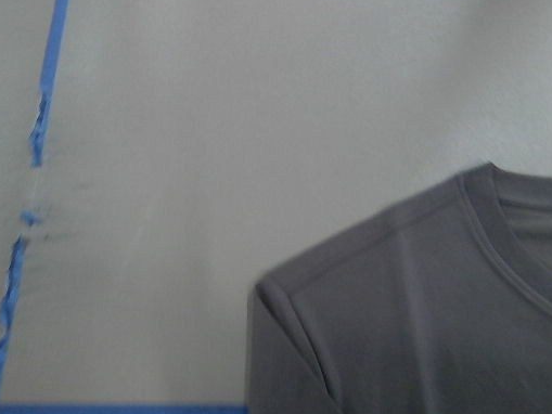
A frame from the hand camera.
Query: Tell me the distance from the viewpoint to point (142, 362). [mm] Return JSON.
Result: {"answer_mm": 277}
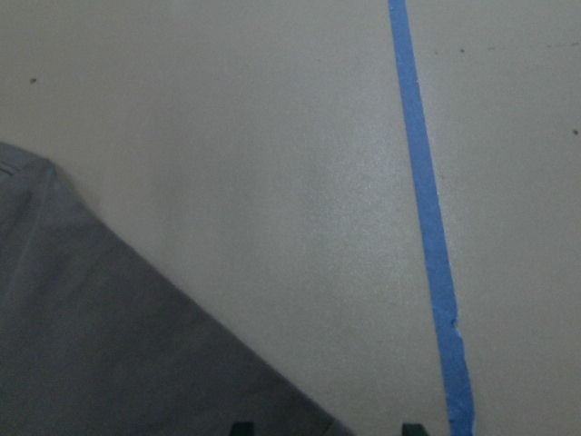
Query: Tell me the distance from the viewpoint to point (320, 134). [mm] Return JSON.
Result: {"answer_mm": 215}
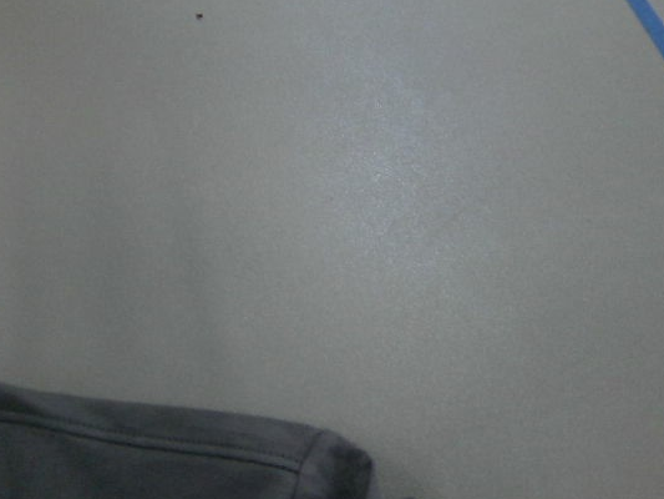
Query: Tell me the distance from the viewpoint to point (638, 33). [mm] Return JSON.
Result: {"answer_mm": 278}
